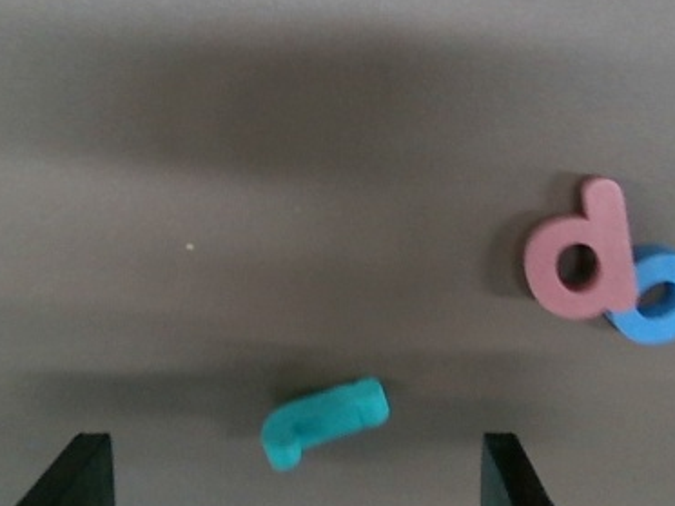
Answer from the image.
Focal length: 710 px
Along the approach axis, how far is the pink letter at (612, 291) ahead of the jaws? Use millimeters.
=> approx. 7 millimeters
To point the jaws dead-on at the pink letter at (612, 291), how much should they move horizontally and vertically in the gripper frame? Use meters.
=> right: 0.075 meters / up: 0.037 meters
